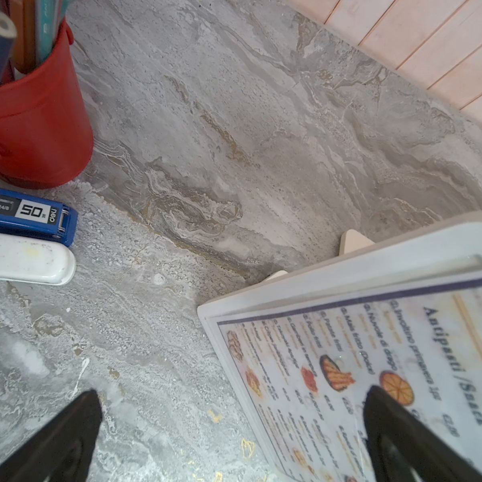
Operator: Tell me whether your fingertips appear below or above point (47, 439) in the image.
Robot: The fingertips appear above point (47, 439) in the image.
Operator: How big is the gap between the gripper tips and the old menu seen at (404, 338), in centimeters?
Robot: The old menu seen at (404, 338) is 8.3 cm away.
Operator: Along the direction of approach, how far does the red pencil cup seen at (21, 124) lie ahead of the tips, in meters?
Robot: Roughly 0.111 m ahead of the tips.
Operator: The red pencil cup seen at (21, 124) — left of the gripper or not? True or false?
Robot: true
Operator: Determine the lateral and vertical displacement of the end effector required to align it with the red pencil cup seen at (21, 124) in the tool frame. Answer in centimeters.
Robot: To center the red pencil cup seen at (21, 124) on the tool axis, the gripper moves 12.3 cm to the left and 7.6 cm up.
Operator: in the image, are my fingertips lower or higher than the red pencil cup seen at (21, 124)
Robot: The fingertips are lower in the image.
